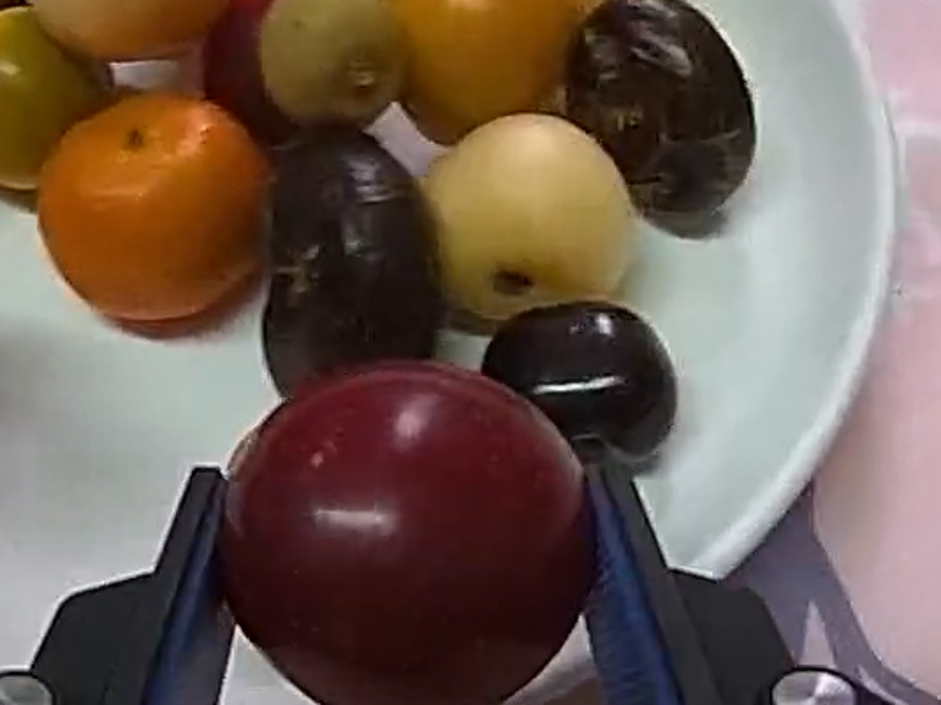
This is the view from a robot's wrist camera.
Does the dark red plum span less than 2.1 cm in width?
No
In the image, does the white plate at (802, 62) appear up or down from the dark red plum?
up
Which way along the image's horizontal axis does the white plate at (802, 62) need to go to meet the dark red plum? Reply with left or right.
left
Would getting the dark red plum to the white plate at (802, 62) involve moving it closer to the camera or farther from the camera?
farther
